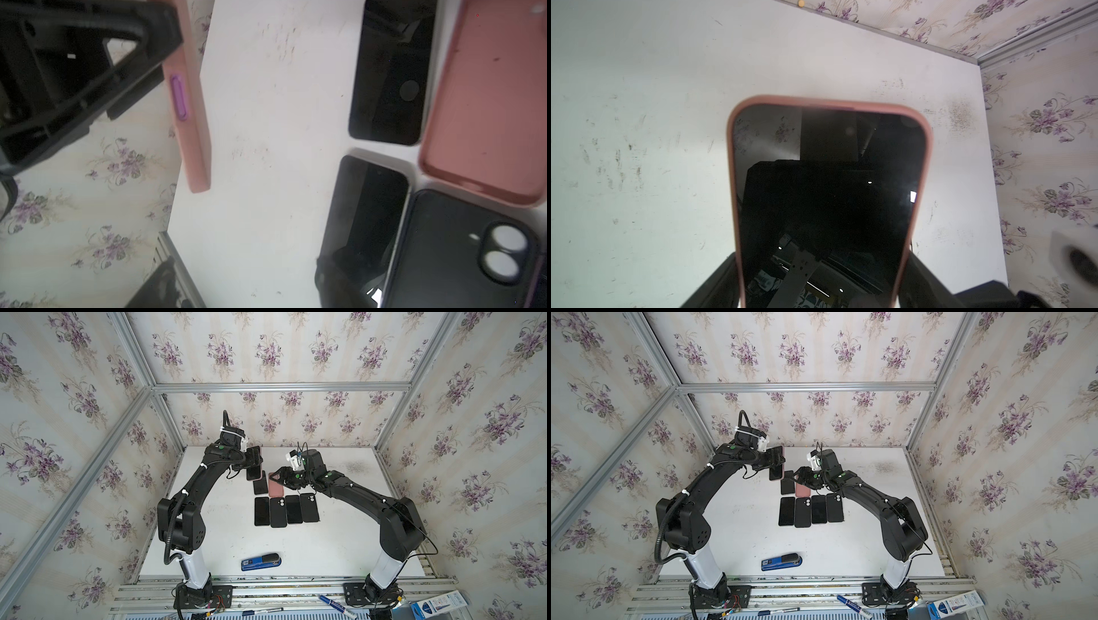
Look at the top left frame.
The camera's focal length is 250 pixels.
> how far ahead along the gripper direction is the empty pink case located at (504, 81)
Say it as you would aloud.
Twelve centimetres.
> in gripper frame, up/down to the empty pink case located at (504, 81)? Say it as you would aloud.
Three centimetres up.
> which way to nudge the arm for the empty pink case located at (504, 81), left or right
Right.
